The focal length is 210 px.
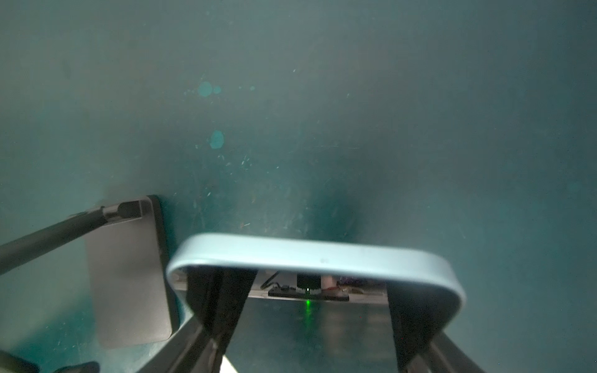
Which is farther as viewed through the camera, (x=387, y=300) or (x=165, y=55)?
(x=165, y=55)

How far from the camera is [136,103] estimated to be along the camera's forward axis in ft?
0.632

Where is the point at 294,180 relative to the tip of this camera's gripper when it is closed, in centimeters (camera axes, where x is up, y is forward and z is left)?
(5.0, 7.8, 1.1)

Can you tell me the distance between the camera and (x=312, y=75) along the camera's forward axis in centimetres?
17.5

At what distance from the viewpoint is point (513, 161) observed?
157 mm

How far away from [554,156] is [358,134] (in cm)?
14.4

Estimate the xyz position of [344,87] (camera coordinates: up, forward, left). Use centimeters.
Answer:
(7.0, 17.1, -2.9)

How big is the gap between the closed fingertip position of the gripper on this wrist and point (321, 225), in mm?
77

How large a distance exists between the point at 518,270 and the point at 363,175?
129 mm

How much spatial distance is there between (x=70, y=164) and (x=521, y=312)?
397 mm

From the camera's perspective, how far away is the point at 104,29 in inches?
7.83

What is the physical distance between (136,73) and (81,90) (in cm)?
5.9

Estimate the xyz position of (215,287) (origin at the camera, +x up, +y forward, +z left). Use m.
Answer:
(-0.029, 0.059, 0.026)

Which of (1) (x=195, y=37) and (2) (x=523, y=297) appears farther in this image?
(1) (x=195, y=37)

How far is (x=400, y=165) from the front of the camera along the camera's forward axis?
0.164 m

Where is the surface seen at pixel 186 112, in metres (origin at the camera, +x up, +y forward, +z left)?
(0.056, 0.187, 0.110)

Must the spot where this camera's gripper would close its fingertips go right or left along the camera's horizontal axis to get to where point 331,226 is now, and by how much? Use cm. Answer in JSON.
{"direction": "right", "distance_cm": 1.9}

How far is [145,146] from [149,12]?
0.118m

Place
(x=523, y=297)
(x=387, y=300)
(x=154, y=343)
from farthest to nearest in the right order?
(x=154, y=343)
(x=523, y=297)
(x=387, y=300)

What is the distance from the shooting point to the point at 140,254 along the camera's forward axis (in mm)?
179

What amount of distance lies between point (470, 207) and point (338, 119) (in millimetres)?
119

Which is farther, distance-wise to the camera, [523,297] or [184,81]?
[184,81]

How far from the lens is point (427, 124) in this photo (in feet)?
0.538

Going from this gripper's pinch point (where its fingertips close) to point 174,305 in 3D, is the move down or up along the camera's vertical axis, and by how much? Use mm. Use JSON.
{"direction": "down", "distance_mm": 50}

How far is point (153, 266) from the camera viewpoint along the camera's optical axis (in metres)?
0.177

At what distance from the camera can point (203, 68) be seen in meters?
0.186

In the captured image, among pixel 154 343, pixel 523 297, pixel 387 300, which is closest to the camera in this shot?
pixel 387 300
